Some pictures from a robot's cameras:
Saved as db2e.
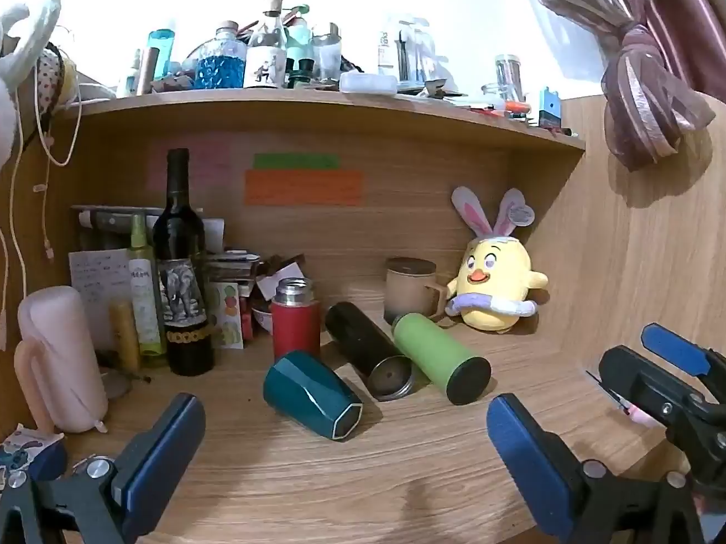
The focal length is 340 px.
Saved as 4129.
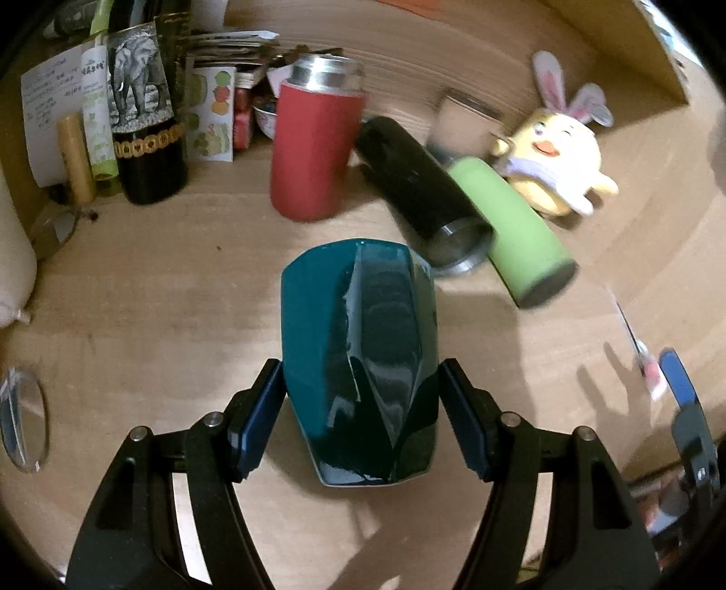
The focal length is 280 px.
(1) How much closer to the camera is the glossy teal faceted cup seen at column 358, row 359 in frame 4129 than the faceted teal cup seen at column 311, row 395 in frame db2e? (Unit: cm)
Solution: 22.8 centimetres
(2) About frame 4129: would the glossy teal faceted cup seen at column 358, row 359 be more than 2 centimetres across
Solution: yes
